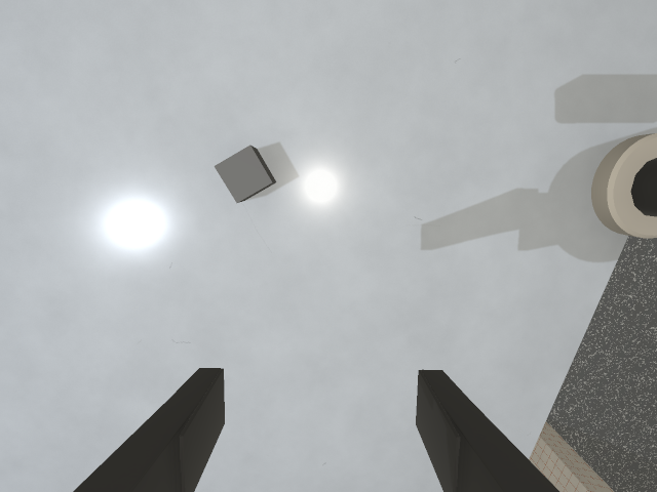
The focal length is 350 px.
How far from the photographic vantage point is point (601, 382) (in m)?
1.434

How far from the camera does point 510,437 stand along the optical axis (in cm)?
35.6

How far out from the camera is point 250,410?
13.25 inches

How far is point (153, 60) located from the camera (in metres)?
0.275

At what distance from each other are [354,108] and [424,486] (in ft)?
1.258

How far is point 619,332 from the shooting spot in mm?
1394

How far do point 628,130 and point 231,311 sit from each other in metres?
0.387

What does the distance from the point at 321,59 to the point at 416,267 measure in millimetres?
195

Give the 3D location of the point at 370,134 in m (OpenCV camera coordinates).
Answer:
(0.035, -0.095, 0.293)

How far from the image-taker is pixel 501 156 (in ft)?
0.989

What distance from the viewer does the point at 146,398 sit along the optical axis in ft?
1.080

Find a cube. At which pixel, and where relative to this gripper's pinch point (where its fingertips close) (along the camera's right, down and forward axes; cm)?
(245, 173), offset (-6.0, -10.7, 14.5)

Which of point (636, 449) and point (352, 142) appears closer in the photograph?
point (352, 142)

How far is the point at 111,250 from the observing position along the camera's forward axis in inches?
11.87

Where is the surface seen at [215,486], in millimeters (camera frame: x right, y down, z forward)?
(-115, 245, 351)

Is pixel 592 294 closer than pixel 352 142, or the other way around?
pixel 352 142

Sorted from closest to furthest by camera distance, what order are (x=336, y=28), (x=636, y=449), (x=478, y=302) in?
(x=336, y=28), (x=478, y=302), (x=636, y=449)

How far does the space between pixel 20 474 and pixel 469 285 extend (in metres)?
0.473
